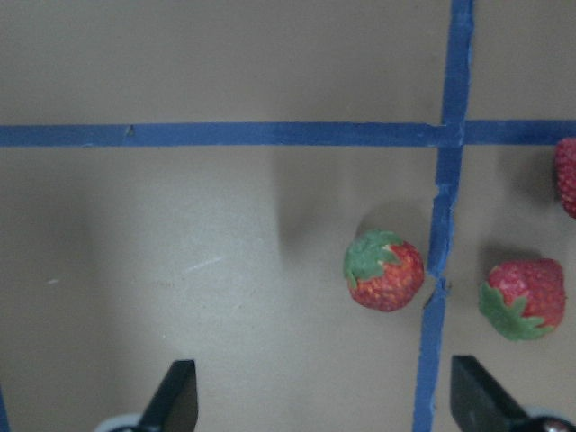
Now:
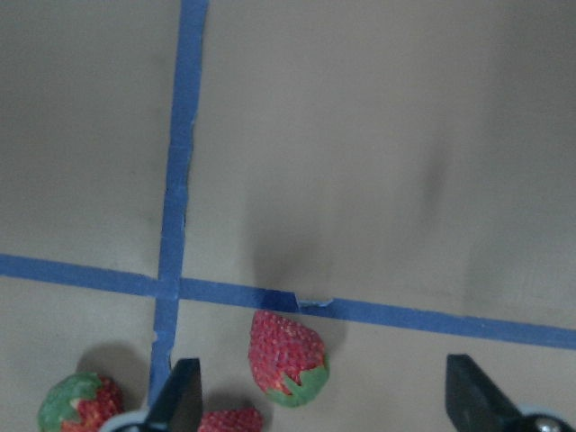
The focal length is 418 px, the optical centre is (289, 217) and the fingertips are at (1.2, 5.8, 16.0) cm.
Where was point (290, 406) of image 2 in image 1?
out of view
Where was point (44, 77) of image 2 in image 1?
out of view
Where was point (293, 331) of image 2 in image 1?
out of view
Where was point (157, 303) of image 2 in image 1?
[440, 153]
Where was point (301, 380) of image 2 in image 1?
out of view
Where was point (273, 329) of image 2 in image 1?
out of view
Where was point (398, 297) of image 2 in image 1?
out of view
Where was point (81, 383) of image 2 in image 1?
[384, 233]
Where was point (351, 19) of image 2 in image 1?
out of view
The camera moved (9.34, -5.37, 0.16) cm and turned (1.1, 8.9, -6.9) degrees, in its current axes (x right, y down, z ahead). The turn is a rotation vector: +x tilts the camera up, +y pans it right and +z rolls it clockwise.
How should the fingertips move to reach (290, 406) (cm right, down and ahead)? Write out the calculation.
Match in image 1: out of view, so can't triangulate
Estimated depth ≈ 16.1 cm
Right of the camera = (x - centre x) · depth / focal length = (290 - 289) · 16.1 / 418 = 0.0 cm
Down from the camera = (y - centre y) · depth / focal length = (406 - 217) · 16.1 / 418 = 7.3 cm
Offset = (right, down, depth) - fingertips = (0.0, 7.3, 16.1) - (1.2, 5.8, 16.0) = (-1.2, 1.5, 0.1) cm
Between the fingers? maybe
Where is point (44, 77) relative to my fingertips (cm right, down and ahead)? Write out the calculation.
Match in image 1: out of view, so can't triangulate
Estimated depth ≈ 15.7 cm
Right of the camera = (x - centre x) · depth / focal length = (44 - 289) · 15.7 / 418 = -9.2 cm
Down from the camera = (y - centre y) · depth / focal length = (77 - 217) · 15.7 / 418 = -5.3 cm
Offset = (right, down, depth) - fingertips = (-9.2, -5.3, 15.7) - (1.2, 5.8, 16.0) = (-10.4, -11.1, -0.3) cm
Between the fingers? no
